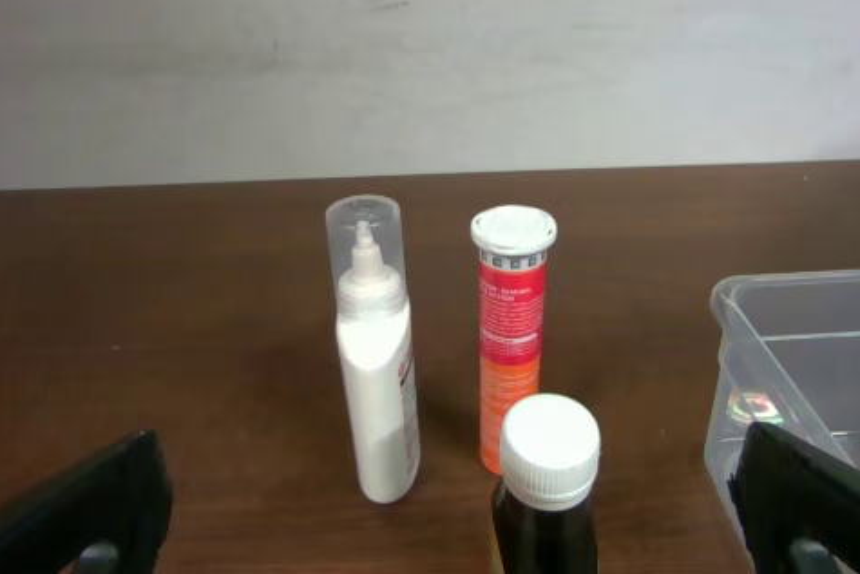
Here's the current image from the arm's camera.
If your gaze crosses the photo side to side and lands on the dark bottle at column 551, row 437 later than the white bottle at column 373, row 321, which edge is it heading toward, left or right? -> Right
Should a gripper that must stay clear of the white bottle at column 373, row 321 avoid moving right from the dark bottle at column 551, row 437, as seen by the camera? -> No
